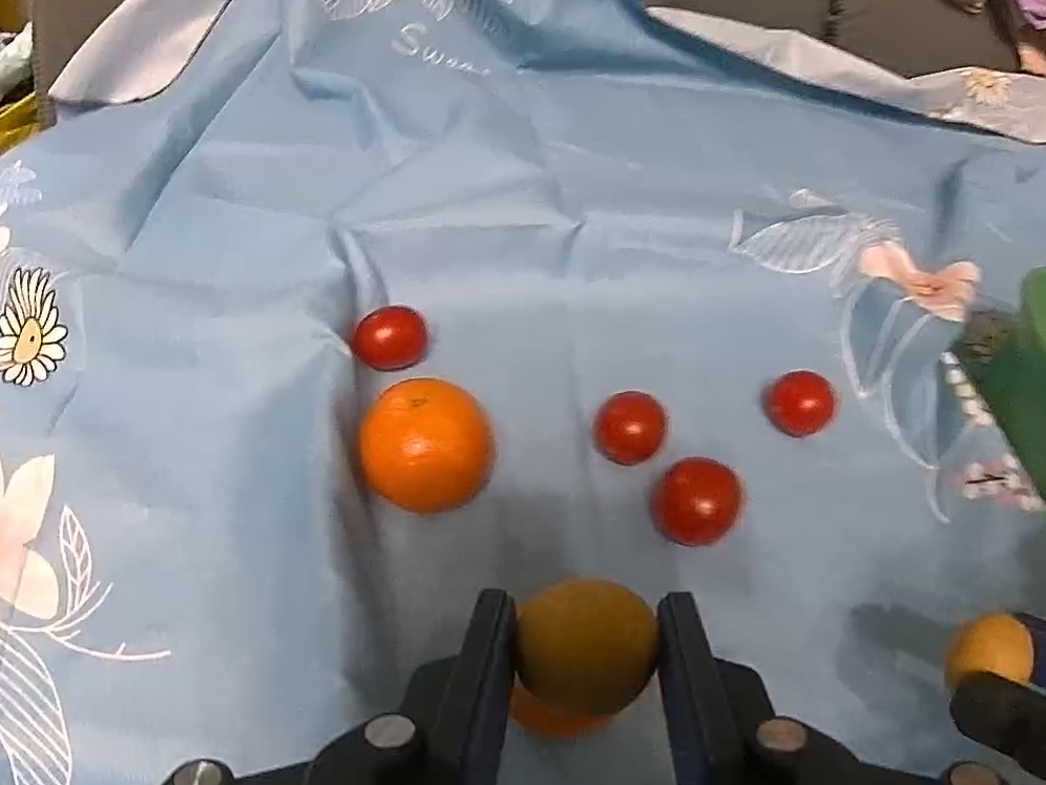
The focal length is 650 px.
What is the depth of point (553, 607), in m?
0.11
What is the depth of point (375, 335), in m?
0.24
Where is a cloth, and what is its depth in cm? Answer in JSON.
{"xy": [350, 106], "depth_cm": 35.6}
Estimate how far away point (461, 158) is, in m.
0.31
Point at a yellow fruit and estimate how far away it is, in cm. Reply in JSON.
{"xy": [583, 633], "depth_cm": 10.6}
